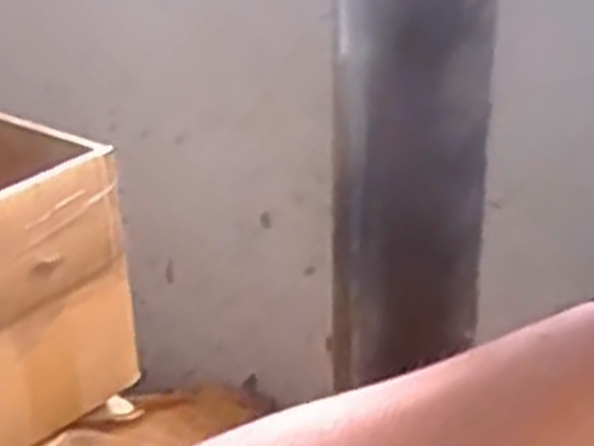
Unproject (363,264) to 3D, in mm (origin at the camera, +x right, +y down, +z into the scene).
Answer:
(27, 17, 454)

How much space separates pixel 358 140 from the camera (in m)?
0.44

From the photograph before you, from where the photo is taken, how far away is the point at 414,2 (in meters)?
0.39

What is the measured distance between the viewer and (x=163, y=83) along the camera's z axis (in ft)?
4.15

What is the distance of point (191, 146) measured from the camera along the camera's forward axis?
1275 millimetres

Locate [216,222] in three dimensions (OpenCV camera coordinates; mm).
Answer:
(-99, -1, 1304)

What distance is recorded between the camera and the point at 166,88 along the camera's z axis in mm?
1265

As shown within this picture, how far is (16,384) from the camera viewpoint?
29.09 inches

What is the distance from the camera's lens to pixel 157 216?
4.455ft

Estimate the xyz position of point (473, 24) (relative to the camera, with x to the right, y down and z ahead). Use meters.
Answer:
(0.065, -0.073, 0.397)

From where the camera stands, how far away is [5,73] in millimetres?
1395

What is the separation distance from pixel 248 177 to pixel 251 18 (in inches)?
7.53

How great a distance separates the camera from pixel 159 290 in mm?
1393
